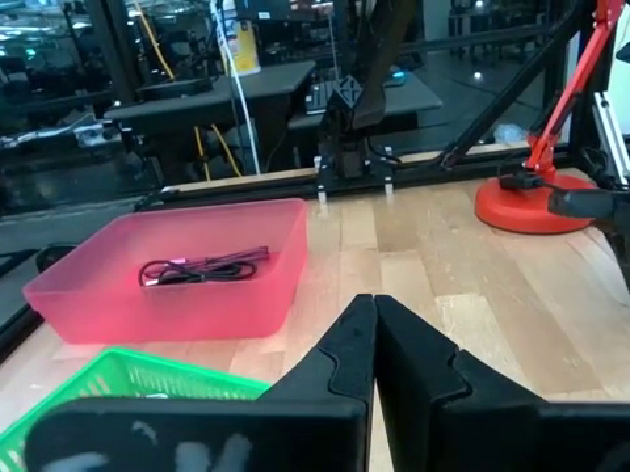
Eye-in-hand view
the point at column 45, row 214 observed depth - 135.2in
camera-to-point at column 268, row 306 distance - 15.0in
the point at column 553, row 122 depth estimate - 20.5in
